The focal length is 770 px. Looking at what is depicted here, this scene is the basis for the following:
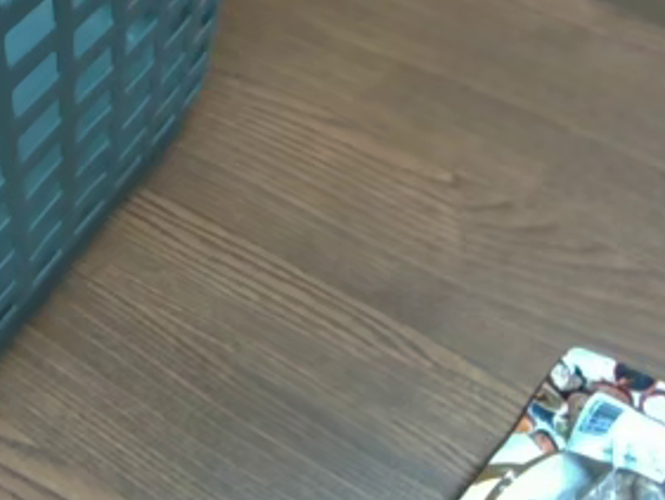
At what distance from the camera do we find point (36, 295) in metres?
0.363

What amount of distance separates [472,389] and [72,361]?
208 millimetres

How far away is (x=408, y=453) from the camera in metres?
0.382

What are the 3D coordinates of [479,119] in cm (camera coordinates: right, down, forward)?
(9.7, -8.7, 54.1)

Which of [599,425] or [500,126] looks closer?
[599,425]

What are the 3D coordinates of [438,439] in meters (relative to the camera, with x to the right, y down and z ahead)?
(0.052, 0.095, 0.390)

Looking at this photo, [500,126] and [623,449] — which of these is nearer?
[623,449]

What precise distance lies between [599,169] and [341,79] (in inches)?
7.14

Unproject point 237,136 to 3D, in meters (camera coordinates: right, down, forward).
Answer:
(-0.062, -0.072, 0.492)

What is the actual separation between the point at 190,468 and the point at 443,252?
0.652ft

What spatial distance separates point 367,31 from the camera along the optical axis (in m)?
0.579

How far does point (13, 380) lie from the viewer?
364 millimetres

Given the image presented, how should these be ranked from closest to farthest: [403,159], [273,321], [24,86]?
[24,86]
[273,321]
[403,159]

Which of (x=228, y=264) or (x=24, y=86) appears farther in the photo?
(x=228, y=264)

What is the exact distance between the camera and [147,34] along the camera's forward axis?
1.081 feet

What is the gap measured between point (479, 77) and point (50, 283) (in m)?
0.342

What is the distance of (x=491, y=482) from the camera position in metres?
0.366

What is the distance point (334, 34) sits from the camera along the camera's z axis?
1.873 feet

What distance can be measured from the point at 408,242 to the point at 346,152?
0.253ft

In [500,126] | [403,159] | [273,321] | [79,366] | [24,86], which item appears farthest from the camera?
[500,126]

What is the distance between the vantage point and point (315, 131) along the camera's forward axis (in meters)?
0.507

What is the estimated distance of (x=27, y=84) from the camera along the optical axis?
26.3 cm
